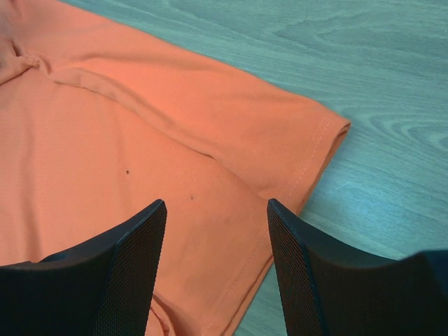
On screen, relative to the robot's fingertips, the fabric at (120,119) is higher.
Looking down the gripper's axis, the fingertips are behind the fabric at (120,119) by 6.1 in.
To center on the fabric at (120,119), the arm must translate left.
